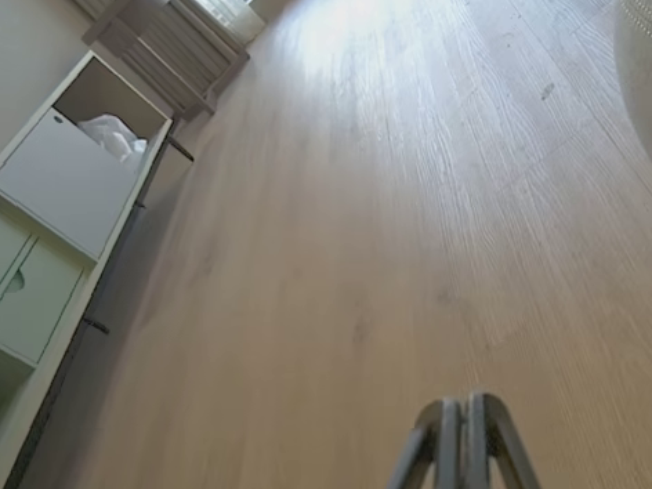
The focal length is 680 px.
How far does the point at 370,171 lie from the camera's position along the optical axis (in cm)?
143.1

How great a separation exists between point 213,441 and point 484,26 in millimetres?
1003

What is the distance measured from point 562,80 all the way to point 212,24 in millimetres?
2344

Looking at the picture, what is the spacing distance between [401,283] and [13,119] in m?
1.897

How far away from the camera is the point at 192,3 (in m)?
3.134

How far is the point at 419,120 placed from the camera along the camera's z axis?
1.420m

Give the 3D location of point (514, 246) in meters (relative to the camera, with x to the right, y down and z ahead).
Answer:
(0.253, 0.002, 0.901)

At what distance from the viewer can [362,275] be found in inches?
46.34

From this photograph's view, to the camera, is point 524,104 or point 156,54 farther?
point 156,54

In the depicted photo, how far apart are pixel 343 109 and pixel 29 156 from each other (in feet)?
2.715

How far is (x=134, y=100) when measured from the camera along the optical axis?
2.595 m

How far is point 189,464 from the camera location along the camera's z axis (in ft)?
4.020

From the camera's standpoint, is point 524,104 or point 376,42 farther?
point 376,42

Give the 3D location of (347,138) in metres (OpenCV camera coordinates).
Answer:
(0.056, -0.244, 1.652)

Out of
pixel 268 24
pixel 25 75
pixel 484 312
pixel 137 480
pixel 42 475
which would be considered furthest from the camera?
pixel 268 24

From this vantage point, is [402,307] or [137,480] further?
[137,480]

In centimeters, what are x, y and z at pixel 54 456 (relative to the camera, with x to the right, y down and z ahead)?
(-65.9, 52.7, 179.6)

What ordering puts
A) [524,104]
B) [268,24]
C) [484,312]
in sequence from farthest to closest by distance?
1. [268,24]
2. [524,104]
3. [484,312]

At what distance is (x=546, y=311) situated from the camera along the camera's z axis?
2.534ft

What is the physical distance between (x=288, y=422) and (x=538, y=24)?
0.860 meters

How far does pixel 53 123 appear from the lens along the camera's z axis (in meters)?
2.136

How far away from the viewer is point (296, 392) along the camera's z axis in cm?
110.2

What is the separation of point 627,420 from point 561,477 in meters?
0.083
